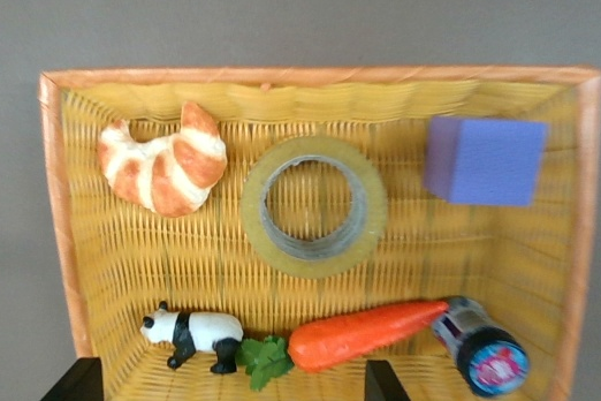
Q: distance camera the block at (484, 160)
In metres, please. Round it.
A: 0.32 metres
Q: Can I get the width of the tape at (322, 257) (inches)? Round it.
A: 4 inches
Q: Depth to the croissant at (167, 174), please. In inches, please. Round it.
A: 13 inches
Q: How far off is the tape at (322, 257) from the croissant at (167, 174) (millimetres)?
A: 137 millimetres
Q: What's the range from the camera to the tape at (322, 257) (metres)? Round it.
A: 0.35 metres
